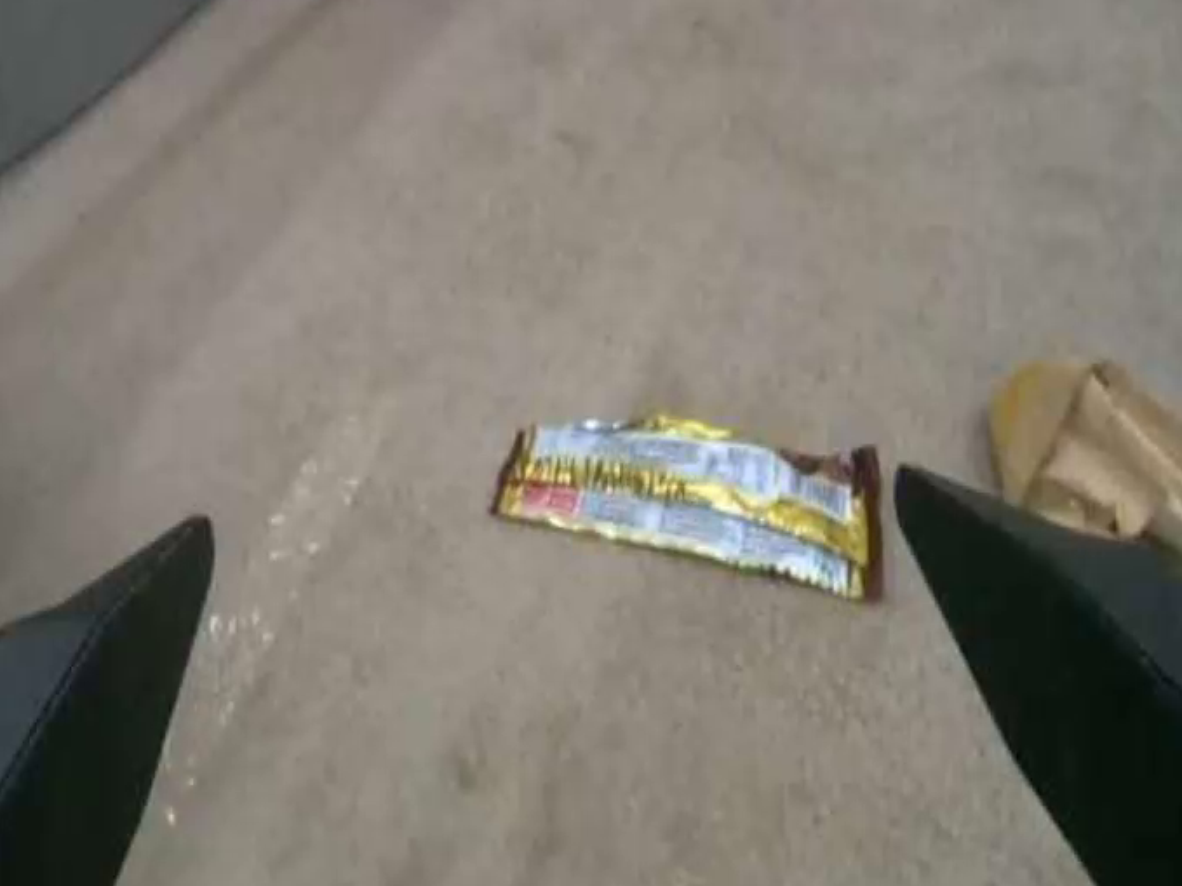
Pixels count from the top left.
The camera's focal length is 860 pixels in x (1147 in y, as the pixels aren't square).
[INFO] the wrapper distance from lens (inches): 18
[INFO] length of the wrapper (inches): 8
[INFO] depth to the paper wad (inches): 15
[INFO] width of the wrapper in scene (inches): 3
